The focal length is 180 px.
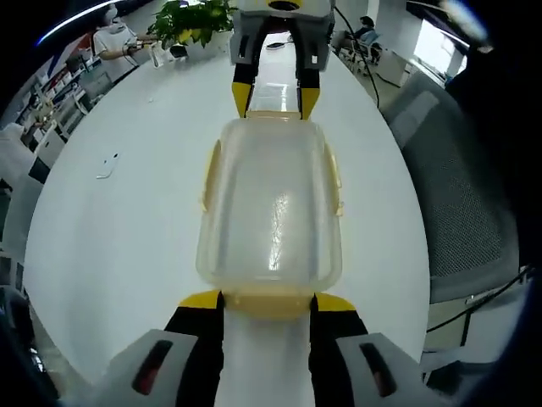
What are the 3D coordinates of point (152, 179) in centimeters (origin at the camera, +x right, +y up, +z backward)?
(-19.0, 4.8, -24.3)

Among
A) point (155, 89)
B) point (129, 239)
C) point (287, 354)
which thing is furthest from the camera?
point (155, 89)

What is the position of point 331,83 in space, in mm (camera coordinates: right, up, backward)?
(170, 342, -379)

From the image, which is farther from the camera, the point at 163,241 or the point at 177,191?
the point at 177,191

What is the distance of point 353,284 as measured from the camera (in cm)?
18.1

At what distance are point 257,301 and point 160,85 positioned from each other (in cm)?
67.7

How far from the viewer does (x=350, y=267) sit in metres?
0.189

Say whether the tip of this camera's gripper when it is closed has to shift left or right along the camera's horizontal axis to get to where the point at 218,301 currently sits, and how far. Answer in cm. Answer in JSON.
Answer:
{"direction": "left", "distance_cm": 2.7}

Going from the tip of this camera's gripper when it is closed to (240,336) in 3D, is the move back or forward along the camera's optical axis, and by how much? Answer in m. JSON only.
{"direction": "forward", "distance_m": 0.033}

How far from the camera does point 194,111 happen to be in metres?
0.316

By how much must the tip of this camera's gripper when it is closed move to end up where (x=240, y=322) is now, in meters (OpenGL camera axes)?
(-0.029, -0.072, -0.040)

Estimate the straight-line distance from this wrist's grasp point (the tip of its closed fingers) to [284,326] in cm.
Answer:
8.7

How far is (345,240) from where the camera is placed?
0.203 metres

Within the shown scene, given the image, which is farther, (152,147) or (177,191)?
(152,147)

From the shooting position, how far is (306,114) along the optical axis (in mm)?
177

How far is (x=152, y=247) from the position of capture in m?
0.198

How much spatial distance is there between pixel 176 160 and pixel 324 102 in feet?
1.059

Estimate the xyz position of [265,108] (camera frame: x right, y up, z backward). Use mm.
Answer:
(-7, 195, -311)

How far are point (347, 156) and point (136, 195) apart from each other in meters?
0.346

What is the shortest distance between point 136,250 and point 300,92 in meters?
0.285

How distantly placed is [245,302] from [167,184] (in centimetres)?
21.3

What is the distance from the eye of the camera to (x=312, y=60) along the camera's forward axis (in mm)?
133

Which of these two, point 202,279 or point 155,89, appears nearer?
point 202,279

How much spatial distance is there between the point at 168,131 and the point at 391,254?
0.434 m

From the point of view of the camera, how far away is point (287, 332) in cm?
16.0

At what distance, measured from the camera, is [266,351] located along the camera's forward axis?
150 mm

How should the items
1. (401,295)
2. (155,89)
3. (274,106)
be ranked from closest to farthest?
(401,295) → (274,106) → (155,89)
